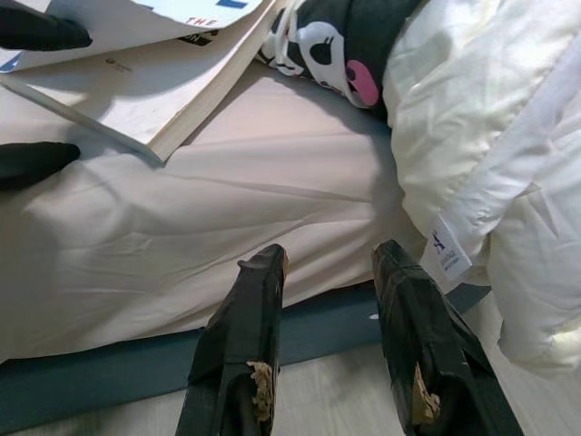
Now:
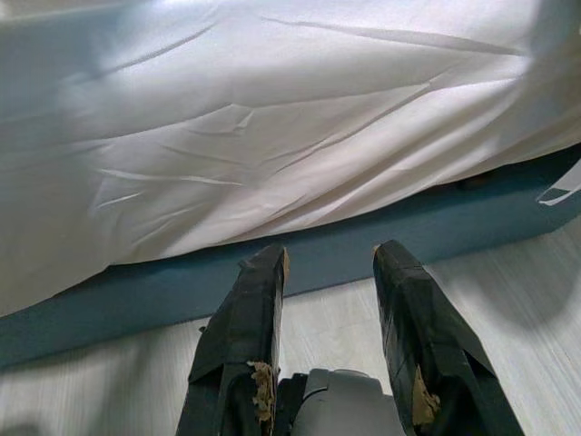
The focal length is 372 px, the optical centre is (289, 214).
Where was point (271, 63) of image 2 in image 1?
[167, 204]
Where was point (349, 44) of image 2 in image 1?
[232, 193]
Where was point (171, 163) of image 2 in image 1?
[75, 276]
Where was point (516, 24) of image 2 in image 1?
[363, 183]
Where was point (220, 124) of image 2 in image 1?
[122, 247]
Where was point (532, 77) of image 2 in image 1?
[384, 218]
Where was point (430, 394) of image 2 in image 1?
on the gripper
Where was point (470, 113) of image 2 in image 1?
[340, 241]
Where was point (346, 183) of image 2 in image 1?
hidden
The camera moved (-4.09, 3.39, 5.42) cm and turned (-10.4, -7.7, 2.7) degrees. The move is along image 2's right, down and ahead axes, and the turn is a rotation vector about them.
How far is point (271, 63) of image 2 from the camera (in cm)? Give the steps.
Match in image 1: (167, 204)
Lens distortion: small
Corrected for the turn = (167, 204) rotated by (10.4, 7.7, -2.7) degrees = (217, 141)
Parallax in y = 141 - 63 = 78 px
Pixels from centre = 141 - 214 = -73 px
Depth = (focal length * move down - pixels from centre * move ahead) / parallax = (372 * 3.39 - (-73) * 5.42) / 78 = (1261.08 - (-395.66)) / 78 = 1656.74 / 78 = 21.2 cm
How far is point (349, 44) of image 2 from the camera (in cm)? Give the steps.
Match in image 1: (232, 193)
Lens distortion: small
Corrected for the turn = (232, 193) rotated by (10.4, 7.7, -2.7) degrees = (279, 126)
Parallax in y = 126 - 44 = 82 px
Pixels from centre = 126 - 214 = -88 px
Depth = (focal length * move down - pixels from centre * move ahead) / parallax = (372 * 3.39 - (-88) * 5.42) / 82 = (1261.08 - (-476.96)) / 82 = 1738.04 / 82 = 21.2 cm
